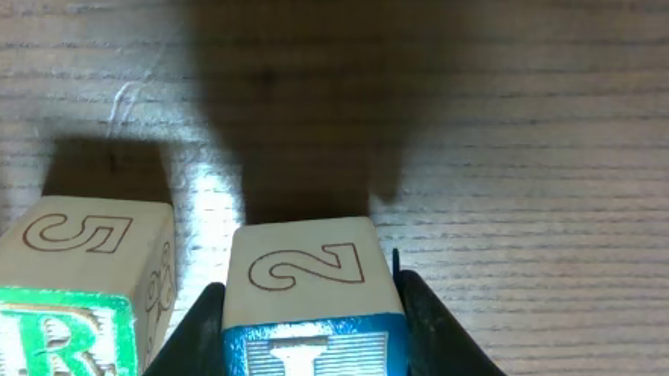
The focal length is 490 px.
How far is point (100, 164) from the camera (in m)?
0.105
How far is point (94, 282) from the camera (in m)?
0.084
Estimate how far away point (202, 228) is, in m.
0.112
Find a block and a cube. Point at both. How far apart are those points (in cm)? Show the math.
Block: at (316, 334), depth ~ 7.7 cm
Cube: at (67, 296), depth ~ 8.2 cm
Difference across the image ~ 4.2 cm
Depth difference = 8.2 - 7.7 = 0.5 cm
Distance = sqrt(difference across the image**2 + depth difference**2) = sqrt(4.2**2 + 0.5**2) = 4.2 cm
